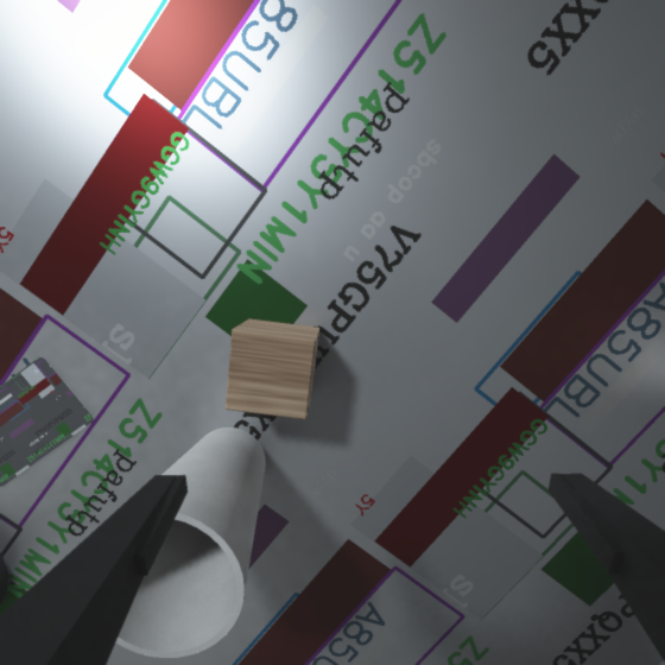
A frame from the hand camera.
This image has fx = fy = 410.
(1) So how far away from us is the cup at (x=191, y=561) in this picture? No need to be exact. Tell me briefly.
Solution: The depth is 22 centimetres.
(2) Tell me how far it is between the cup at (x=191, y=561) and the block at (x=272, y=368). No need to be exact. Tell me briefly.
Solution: ~11 centimetres
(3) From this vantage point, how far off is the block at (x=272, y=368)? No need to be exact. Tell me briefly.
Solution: It's roughly 22 centimetres from the lens.
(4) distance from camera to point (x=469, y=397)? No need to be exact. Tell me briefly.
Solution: Looks like 27 centimetres.
